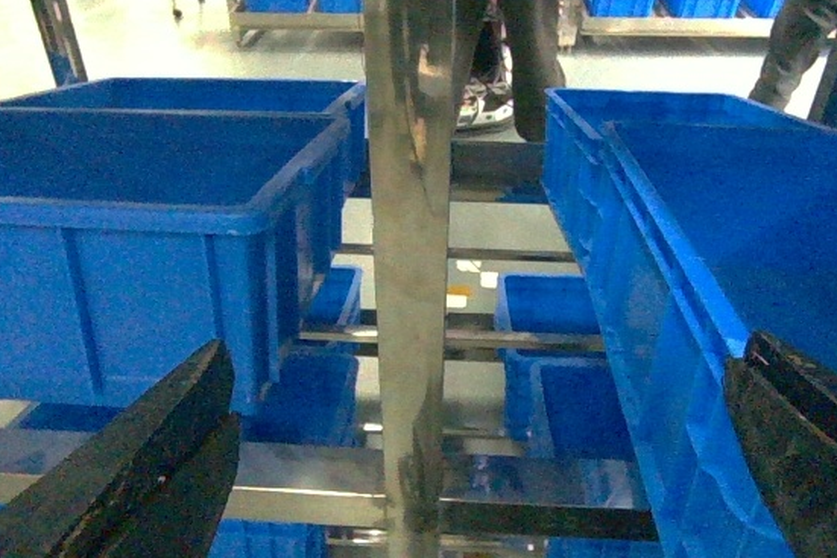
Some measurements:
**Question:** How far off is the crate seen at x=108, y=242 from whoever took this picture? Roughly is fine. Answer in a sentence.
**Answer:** The crate seen at x=108, y=242 lies at roughly 17 inches from the camera.

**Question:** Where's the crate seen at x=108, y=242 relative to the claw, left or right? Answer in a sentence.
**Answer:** To bring the tool in line with the crate seen at x=108, y=242, nudge it left.

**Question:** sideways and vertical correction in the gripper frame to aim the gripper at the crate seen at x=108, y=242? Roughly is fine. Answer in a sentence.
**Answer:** To center the crate seen at x=108, y=242 on the tool axis, the gripper moves 9 inches to the left and 6 inches down.

